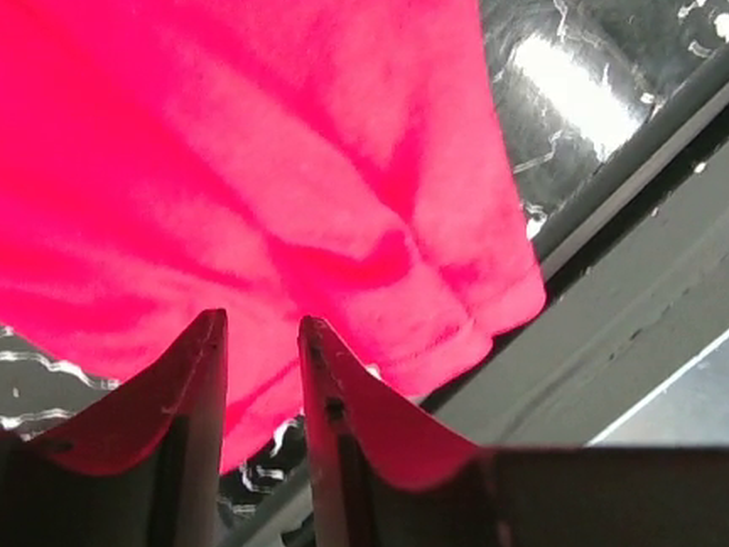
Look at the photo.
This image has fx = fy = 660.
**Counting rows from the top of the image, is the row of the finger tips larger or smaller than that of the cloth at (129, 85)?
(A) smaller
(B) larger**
(B)

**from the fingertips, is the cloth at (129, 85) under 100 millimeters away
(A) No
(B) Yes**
(B)

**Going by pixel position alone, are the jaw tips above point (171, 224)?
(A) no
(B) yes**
(A)

